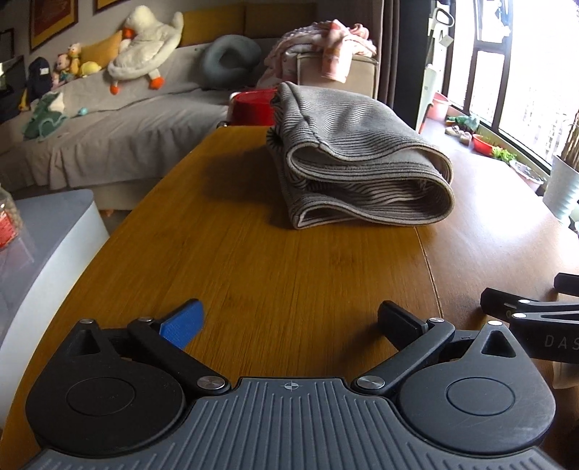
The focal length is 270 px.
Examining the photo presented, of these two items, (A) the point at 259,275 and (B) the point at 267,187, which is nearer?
(A) the point at 259,275

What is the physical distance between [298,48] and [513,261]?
0.799 m

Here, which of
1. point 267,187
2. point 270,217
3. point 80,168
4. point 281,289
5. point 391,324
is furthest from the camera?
point 80,168

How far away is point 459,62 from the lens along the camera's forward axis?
2.536m

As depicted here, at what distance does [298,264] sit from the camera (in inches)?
7.47

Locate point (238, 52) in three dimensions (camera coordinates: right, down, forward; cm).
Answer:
(-25.3, -90.9, 107.4)

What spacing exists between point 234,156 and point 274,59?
0.649m

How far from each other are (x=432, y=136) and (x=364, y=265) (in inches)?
102.91

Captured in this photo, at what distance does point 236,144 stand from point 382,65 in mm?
803

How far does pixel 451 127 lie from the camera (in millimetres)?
2379

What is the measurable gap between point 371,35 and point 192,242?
101.3 centimetres

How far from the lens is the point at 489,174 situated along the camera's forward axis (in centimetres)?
33.3

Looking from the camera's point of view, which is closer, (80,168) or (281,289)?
(281,289)

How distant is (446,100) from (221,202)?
3.721m

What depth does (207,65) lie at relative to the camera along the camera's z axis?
3.591 feet

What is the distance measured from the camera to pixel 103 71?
1.155 meters

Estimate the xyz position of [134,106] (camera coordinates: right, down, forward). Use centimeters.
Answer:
(-77.1, -65.2, 105.8)

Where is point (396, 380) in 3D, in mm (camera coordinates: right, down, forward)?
(28, 38, 62)

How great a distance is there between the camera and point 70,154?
86.0 centimetres

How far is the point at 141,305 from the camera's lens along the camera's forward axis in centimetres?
15.7

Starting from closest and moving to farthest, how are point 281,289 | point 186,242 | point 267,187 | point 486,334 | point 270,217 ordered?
point 486,334
point 281,289
point 186,242
point 270,217
point 267,187

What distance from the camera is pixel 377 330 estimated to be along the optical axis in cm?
14.8
